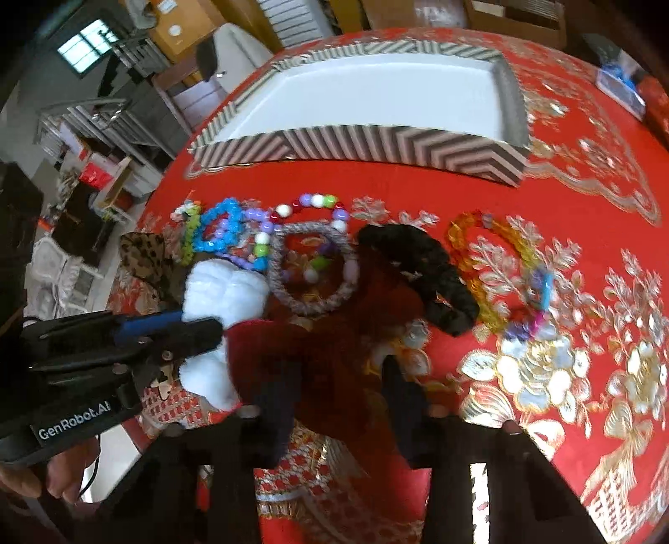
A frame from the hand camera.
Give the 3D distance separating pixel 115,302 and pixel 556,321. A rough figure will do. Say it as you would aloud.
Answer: Forty-three centimetres
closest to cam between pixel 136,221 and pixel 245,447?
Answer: Pixel 245,447
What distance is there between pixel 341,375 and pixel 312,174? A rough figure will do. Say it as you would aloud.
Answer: Sixteen centimetres
